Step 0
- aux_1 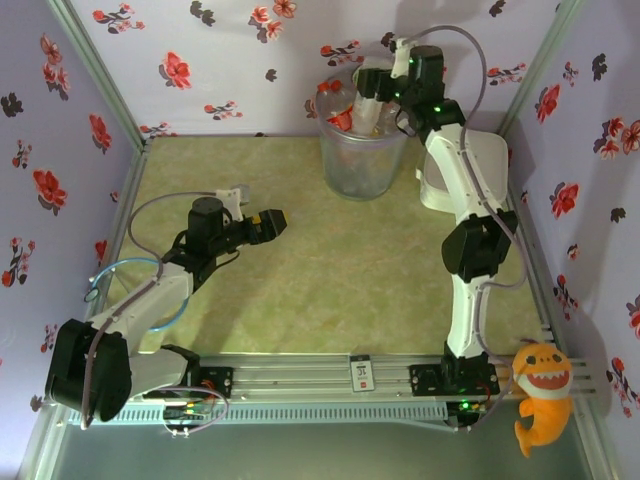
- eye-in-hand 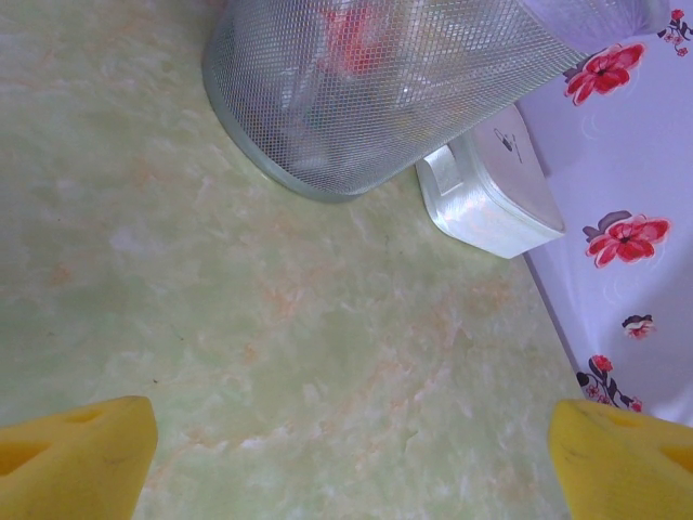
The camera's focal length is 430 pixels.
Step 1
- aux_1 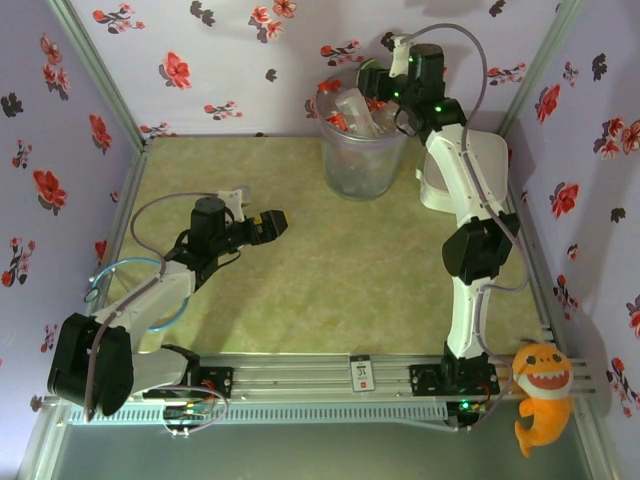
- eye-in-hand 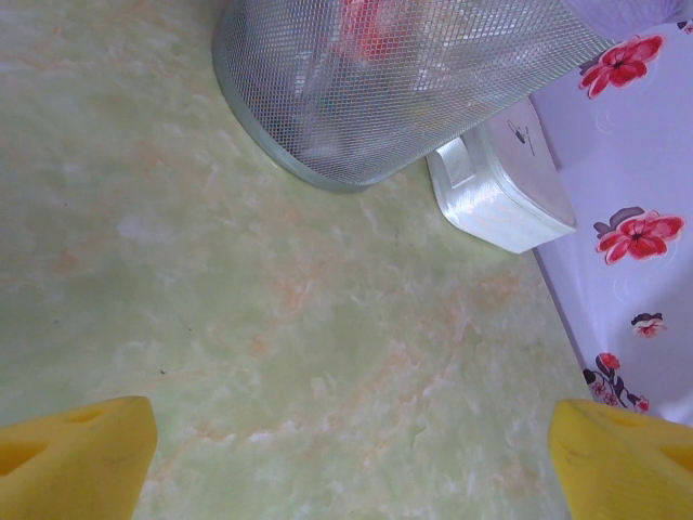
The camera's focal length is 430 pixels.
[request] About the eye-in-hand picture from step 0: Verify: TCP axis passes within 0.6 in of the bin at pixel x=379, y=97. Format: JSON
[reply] {"result": false}
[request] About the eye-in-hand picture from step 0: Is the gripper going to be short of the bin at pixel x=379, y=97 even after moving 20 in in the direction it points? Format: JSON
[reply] {"result": false}
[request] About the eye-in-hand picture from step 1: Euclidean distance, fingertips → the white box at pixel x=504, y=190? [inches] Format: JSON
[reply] {"result_in": 17.3}
